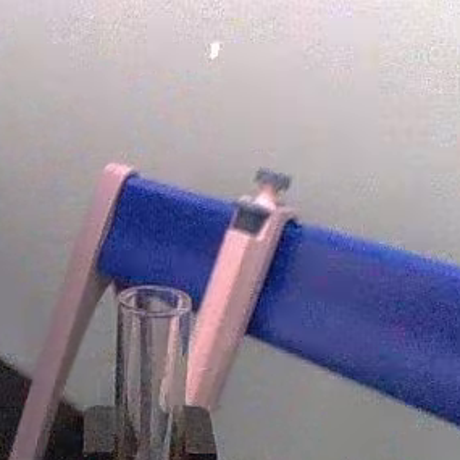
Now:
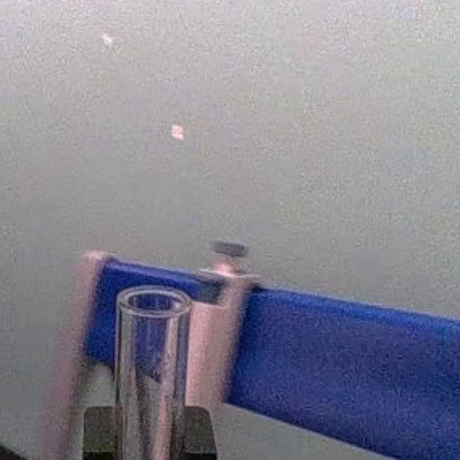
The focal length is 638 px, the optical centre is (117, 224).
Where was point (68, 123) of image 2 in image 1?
[94, 25]
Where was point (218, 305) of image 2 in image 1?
[251, 236]
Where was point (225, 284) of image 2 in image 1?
[262, 216]
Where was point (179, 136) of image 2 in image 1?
[218, 53]
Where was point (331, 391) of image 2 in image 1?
[361, 336]
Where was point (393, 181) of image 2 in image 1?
[442, 127]
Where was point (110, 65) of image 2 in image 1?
out of view
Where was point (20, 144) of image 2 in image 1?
[38, 41]
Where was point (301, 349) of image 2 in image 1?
[333, 290]
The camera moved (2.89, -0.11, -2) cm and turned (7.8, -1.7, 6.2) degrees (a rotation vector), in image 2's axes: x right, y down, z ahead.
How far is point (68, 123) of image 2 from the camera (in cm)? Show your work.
In image 1: (94, 25)
Lens distortion: small
With the camera's turn undone = (94, 25) rotated by (-7.8, 1.7, -6.2) degrees = (97, 119)
Parallax in x = 97 - 68 = 29 px
Pixels from centre = 97 - 117 = -20 px
Depth = (focal length · move right - pixels from centre · move ahead) / parallax = (638 · 2.89 - (-20) · (-2)) / 29 = (1843.82 - 40) / 29 = 1803.82 / 29 = 62.2 cm
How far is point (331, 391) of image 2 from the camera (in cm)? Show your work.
In image 1: (361, 336)
Lens distortion: small
With the camera's turn undone = (361, 336) rotated by (-7.8, 1.7, -6.2) degrees = (407, 400)
Parallax in x = 407 - 331 = 76 px
Pixels from centre = 407 - 117 = 290 px
Depth = (focal length · move right - pixels from centre · move ahead) / parallax = (638 · 2.89 - 290 · (-2)) / 76 = (1843.82 - (-580)) / 76 = 2423.82 / 76 = 31.9 cm
